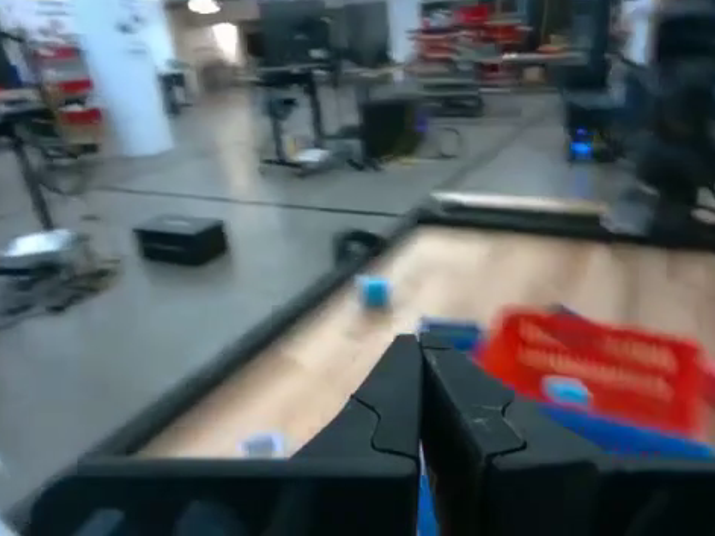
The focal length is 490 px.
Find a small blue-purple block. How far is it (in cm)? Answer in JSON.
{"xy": [374, 286], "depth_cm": 57.7}
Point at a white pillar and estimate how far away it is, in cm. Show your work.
Position in the image: (107, 20)
Opposite edges: (93, 79), (152, 59)
Size in pixels = sqrt((152 - 93)**2 + (79 - 59)**2) = 62 px
Physical size ~ 66.6 cm
Depth = focal length * physical size / size in pixels = 490 * 66.6 / 62 = 526.4 cm
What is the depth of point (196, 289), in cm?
271.0
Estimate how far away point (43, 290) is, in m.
2.911
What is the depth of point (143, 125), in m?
5.625
